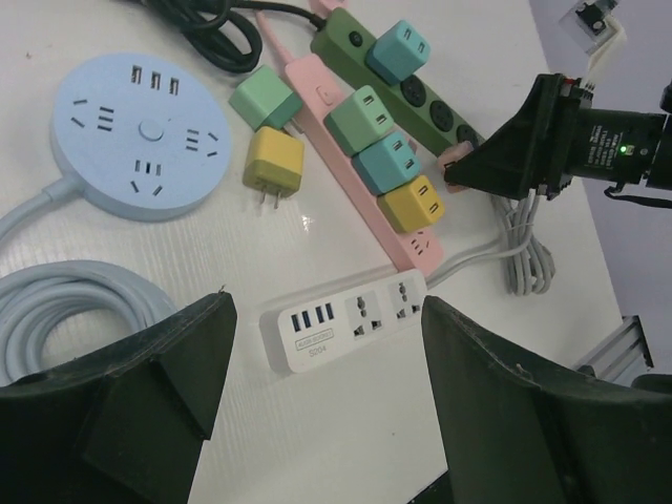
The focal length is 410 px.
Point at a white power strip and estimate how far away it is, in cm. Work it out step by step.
Location: (347, 320)
Endpoints: (345, 291), (362, 345)
Apparent span = √((362 - 345)² + (345 - 291)²) = 57 px
True span ≈ 4.6 cm
Depth = focal length × true span / apparent span = 410 × 4.6 / 57 = 33.1 cm
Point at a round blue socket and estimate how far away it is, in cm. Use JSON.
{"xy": [142, 137], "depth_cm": 26.2}
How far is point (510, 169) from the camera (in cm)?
35.5
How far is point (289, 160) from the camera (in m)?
0.33
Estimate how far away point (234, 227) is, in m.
0.32
